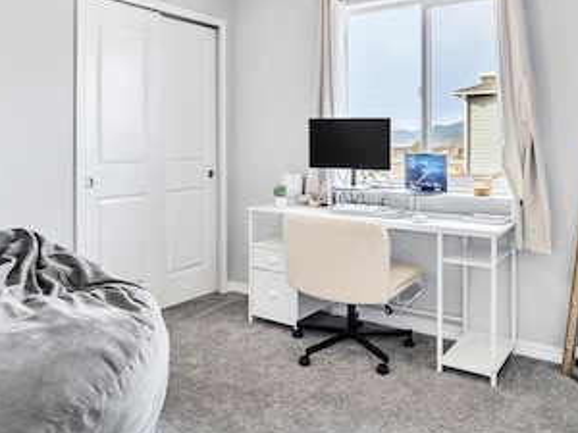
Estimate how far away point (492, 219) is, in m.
3.082
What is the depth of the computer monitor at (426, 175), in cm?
329.9
